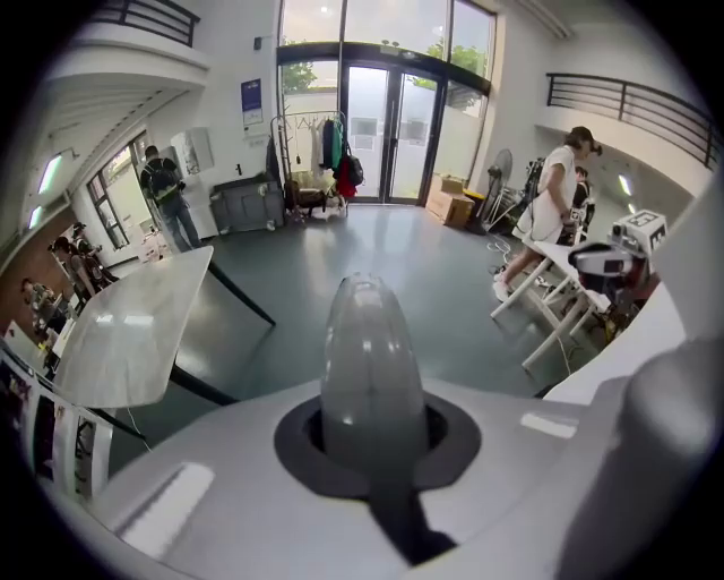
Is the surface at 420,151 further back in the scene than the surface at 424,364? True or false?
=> True.
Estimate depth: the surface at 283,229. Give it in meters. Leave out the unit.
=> 2.30
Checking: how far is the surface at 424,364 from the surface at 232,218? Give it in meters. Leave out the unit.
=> 3.04
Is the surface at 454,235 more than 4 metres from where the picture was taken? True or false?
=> False.
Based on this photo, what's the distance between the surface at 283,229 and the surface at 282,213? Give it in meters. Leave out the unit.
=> 0.24
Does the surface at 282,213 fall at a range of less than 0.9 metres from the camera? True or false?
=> False.
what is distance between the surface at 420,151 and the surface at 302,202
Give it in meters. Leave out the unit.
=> 2.20
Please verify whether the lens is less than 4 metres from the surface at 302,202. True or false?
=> True.
